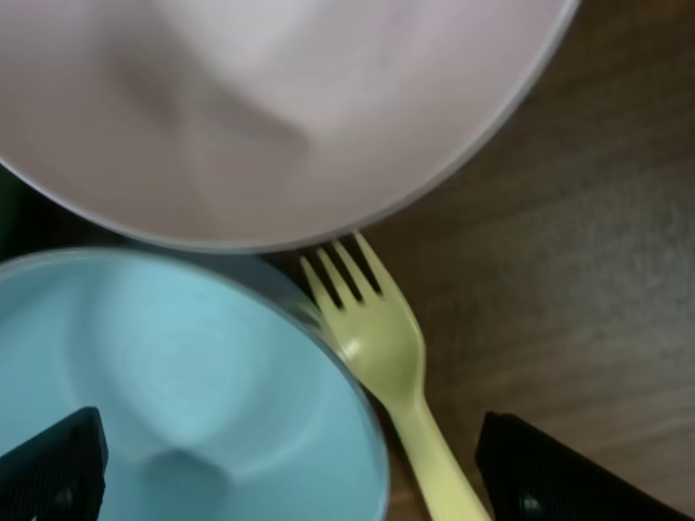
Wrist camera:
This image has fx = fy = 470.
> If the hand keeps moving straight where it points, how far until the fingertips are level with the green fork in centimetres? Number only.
5.2
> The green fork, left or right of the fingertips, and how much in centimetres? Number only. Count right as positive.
2.2
